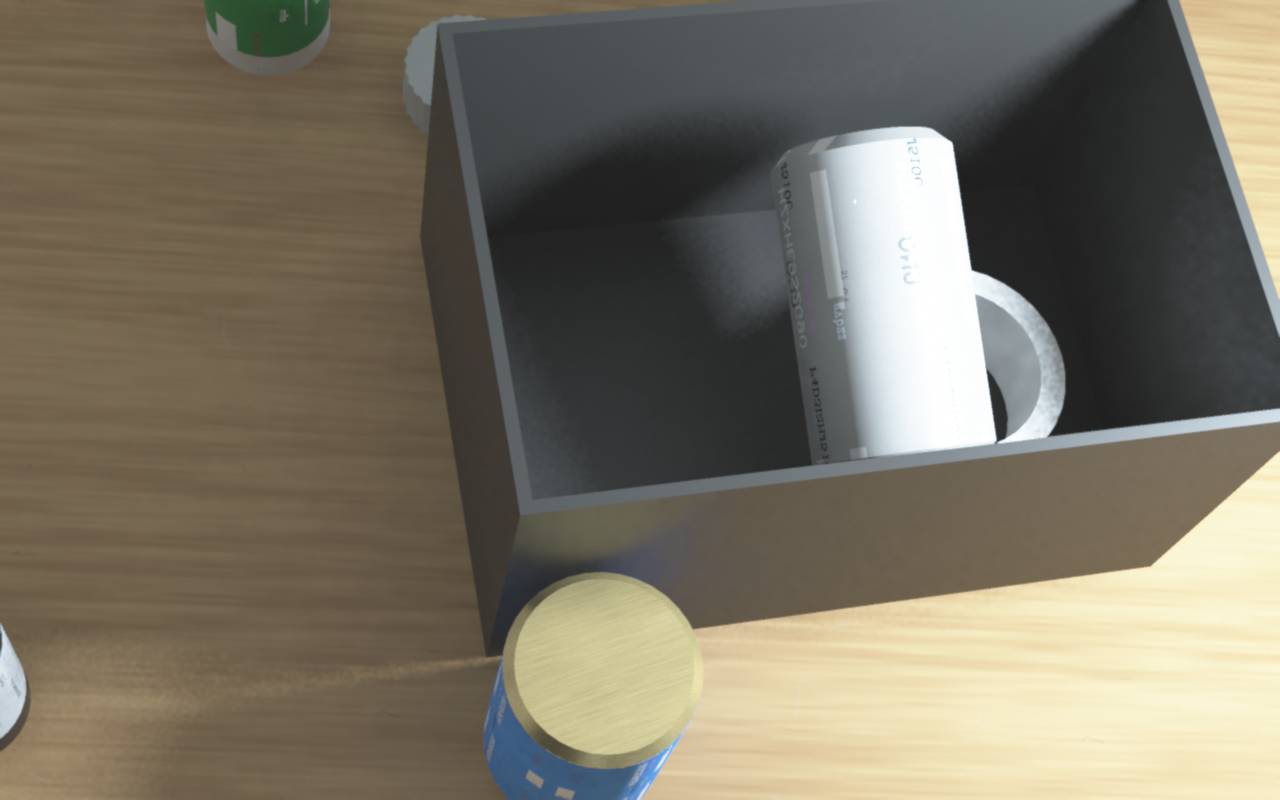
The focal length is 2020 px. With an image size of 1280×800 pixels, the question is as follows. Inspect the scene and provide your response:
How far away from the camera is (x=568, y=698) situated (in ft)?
2.383

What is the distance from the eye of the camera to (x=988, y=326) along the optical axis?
0.903m

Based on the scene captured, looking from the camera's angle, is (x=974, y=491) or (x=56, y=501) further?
(x=56, y=501)

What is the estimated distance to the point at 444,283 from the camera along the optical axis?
83.9cm

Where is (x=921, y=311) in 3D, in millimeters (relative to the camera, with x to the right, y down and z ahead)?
(109, -34, 781)

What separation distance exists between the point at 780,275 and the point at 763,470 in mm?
98

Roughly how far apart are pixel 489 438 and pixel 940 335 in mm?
180

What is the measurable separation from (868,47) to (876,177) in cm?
7.3

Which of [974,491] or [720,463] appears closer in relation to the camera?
[974,491]

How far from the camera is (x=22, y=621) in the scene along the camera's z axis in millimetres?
821

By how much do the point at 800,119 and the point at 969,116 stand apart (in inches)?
3.20

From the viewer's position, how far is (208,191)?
912 mm

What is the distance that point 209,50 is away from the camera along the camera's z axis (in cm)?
94.1

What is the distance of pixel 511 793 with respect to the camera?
80.4 centimetres

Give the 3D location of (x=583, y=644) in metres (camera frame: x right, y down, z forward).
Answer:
(-0.021, 0.089, 0.735)

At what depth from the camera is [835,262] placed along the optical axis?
787 millimetres
